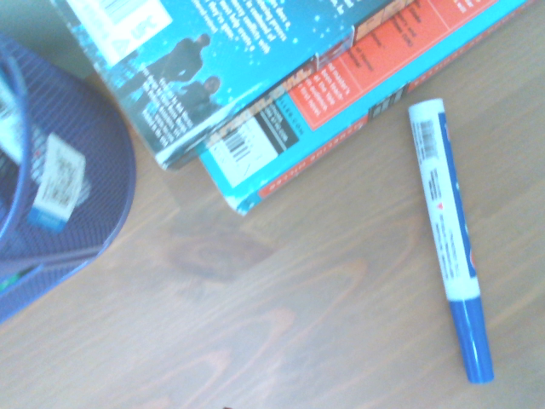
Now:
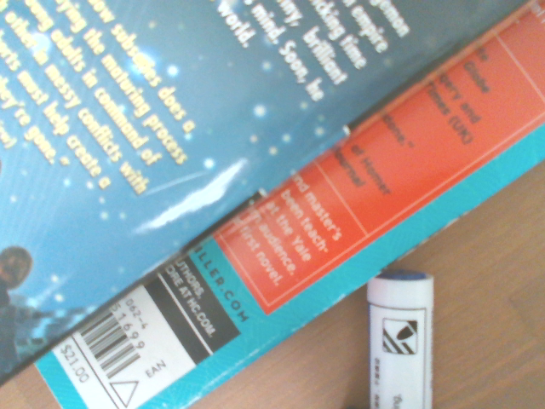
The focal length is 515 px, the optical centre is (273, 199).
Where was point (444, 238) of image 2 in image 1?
[404, 111]
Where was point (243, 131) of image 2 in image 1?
[310, 27]
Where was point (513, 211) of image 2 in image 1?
[441, 96]
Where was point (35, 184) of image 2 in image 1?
[223, 49]
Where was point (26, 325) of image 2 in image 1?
[215, 111]
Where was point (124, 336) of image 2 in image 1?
[243, 142]
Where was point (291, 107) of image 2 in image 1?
[330, 16]
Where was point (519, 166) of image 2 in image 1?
[435, 58]
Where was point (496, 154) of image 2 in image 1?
[423, 52]
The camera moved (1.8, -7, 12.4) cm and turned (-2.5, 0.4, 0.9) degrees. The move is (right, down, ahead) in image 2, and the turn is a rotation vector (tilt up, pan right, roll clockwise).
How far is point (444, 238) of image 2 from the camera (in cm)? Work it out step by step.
In image 1: (404, 111)
Lens distortion: small
With the camera's turn undone = (404, 111) rotated by (2.5, -0.4, -0.9) degrees = (400, 86)
Parallax in y = 86 - 238 = -152 px
Pixels from centre = 86 - 199 = -113 px
Depth = (focal length · move down - pixels from centre · move ahead) / parallax = (515 · (-7) - (-113) · 12.4) / (-152) = (-3605 - (-1401.2)) / (-152) = -2203.8 / (-152) = 14.5 cm
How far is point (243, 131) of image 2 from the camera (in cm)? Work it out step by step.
In image 1: (310, 27)
Lens distortion: small
With the camera's turn undone = (310, 27) rotated by (2.5, -0.4, -0.9) degrees = (304, 1)
Parallax in y = 1 - 131 = -130 px
Pixels from centre = 1 - 199 = -198 px
Depth = (focal length · move down - pixels from centre · move ahead) / parallax = (515 · (-7) - (-198) · 12.4) / (-130) = (-3605 - (-2455.2)) / (-130) = -1149.8 / (-130) = 8.8 cm
